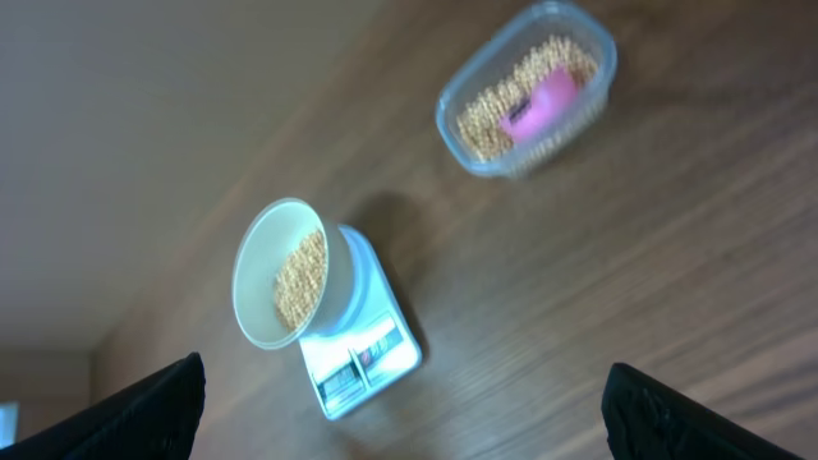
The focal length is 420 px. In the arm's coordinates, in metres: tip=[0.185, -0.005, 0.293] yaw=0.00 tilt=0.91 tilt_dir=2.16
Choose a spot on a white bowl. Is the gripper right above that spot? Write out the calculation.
White bowl: pixel (288, 219)
Where the gripper would land: (623, 361)
Error right in the picture ≈ -0.339 m
Error up in the picture ≈ 0.161 m
Picture right, in the arm's axes = (cos(yaw), sin(yaw)) = (cos(0.00), sin(0.00)) = (1.000, 0.000)
Picture up, in the arm's axes = (-sin(yaw), cos(yaw)) = (0.000, 1.000)
Move = error right × picture right + error up × picture up = -0.339 × (1.000, 0.000) + 0.161 × (0.000, 1.000) = (-0.339, 0.161) m
Goal = tip + move = (0.185, -0.005) + (-0.339, 0.161) = (-0.154, 0.156) m
Length of the move = √((-0.339)² + 0.161²) = 0.375 m
Lined up (within 0.02 m)? 0.375 ≥ 0.02, so no
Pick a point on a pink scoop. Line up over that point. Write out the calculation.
Pink scoop: pixel (532, 115)
Where the gripper would land: (623, 361)
Error right in the picture ≈ -0.034 m
Error up in the picture ≈ 0.199 m
Picture right, in the arm's axes = (cos(yaw), sin(yaw)) = (cos(0.00), sin(0.00)) = (1.000, 0.000)
Picture up, in the arm's axes = (-sin(yaw), cos(yaw)) = (0.000, 1.000)
Move = error right × picture right + error up × picture up = -0.034 × (1.000, 0.000) + 0.199 × (0.000, 1.000) = (-0.034, 0.199) m
Goal = tip + move = (0.185, -0.005) + (-0.034, 0.199) = (0.151, 0.194) m
Length of the move = √((-0.034)² + 0.199²) = 0.202 m
Already lined up (within 0.02 m)? 0.202 ≥ 0.02, so no
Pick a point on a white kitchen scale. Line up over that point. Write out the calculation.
White kitchen scale: pixel (359, 357)
Where the gripper would land: (623, 361)
Error right in the picture ≈ -0.270 m
Error up in the picture ≈ -0.001 m
Picture right, in the arm's axes = (cos(yaw), sin(yaw)) = (cos(0.00), sin(0.00)) = (1.000, 0.000)
Picture up, in the arm's axes = (-sin(yaw), cos(yaw)) = (0.000, 1.000)
Move = error right × picture right + error up × picture up = -0.270 × (1.000, 0.000) + (-0.001) × (0.000, 1.000) = (-0.270, -0.001) m
Goal = tip + move = (0.185, -0.005) + (-0.270, -0.001) = (-0.085, -0.006) m
Length of the move = √((-0.270)² + (-0.001)²) = 0.270 m
Already lined up (within 0.02 m)? 0.270 ≥ 0.02, so no
